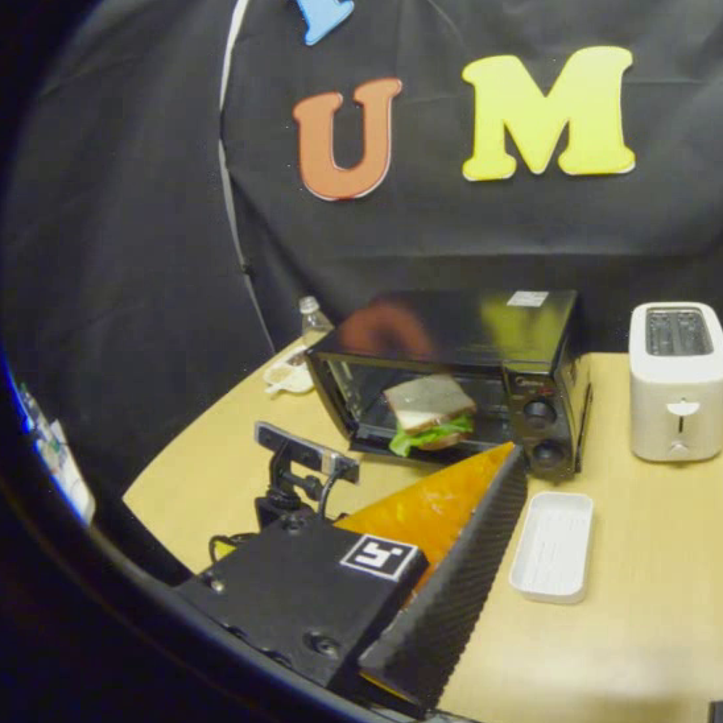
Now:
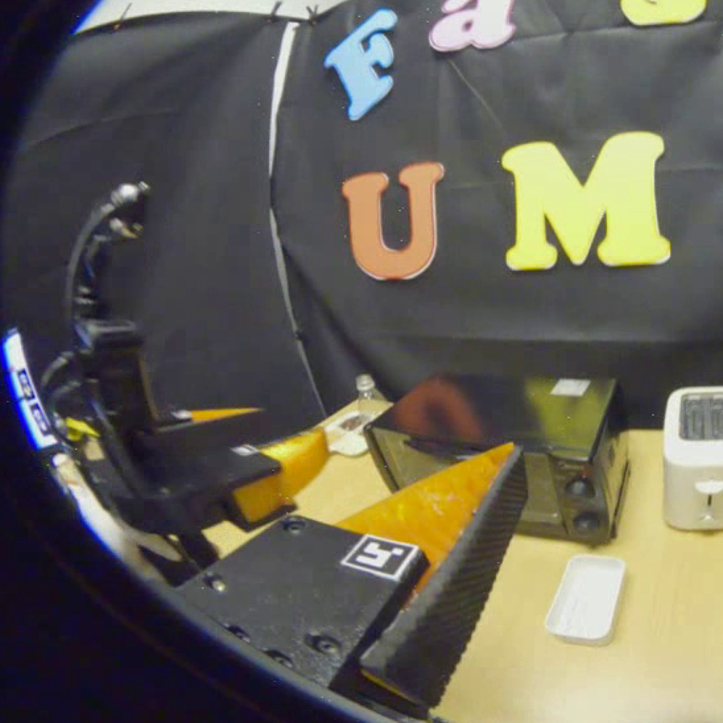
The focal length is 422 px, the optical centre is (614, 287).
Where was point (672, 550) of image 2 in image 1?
[642, 487]
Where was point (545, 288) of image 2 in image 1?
[503, 201]
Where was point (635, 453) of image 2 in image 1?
[598, 376]
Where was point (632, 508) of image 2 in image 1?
[597, 436]
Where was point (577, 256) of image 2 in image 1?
[537, 166]
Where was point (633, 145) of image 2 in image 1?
[601, 58]
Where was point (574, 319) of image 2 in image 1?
[533, 232]
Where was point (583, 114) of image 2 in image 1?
[550, 29]
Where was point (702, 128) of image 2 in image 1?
[673, 44]
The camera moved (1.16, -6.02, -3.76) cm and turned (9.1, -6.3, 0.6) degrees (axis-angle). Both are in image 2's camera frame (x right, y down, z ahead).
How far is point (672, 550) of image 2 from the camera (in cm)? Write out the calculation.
Match in image 1: (642, 487)
Lens distortion: too large to triangulate
Depth by eye ≈ 45.7 cm
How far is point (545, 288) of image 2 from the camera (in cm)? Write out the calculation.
Match in image 1: (503, 201)
Lens distortion: too large to triangulate
Depth by eye ≈ 89.2 cm
